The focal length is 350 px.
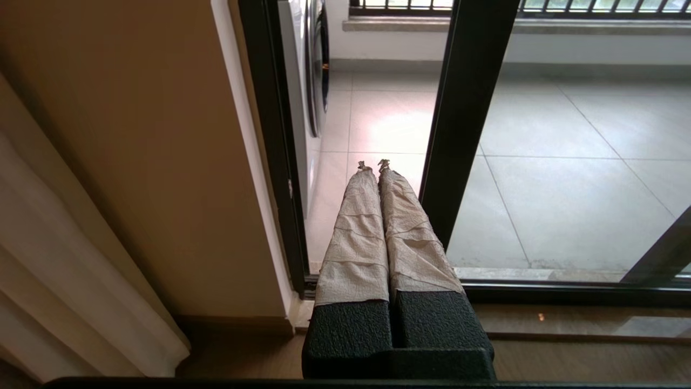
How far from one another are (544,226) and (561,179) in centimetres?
33.5

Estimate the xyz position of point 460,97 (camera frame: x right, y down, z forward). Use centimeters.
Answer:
(20.2, -18.0, 61.8)

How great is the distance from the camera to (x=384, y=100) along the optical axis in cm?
206.7

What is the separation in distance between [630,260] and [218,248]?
1.459 metres

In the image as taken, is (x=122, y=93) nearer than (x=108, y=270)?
Yes

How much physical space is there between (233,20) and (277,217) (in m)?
0.504

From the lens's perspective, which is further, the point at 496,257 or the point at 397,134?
the point at 397,134

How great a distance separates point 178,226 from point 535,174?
1.527 meters

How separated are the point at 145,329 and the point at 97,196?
1.377 feet

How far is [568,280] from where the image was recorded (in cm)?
114.6

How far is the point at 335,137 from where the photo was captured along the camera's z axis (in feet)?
6.009

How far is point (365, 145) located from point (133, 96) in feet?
4.218

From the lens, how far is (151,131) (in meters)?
0.655

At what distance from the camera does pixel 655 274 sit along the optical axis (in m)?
1.015

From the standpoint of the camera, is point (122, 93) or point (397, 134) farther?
point (397, 134)

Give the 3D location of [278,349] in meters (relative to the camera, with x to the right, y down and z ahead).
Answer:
(-0.226, 0.502, 1.161)

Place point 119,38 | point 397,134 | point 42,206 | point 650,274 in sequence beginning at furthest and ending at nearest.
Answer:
point 397,134 → point 650,274 → point 42,206 → point 119,38

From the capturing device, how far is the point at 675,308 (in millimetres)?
1063

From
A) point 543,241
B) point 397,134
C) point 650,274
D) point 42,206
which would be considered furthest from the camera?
point 397,134

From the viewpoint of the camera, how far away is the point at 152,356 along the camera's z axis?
1019 millimetres

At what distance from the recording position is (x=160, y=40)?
0.521 meters

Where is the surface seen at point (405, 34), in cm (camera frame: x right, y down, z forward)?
(36.7, -101.5, 215.0)

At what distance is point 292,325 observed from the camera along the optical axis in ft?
3.728
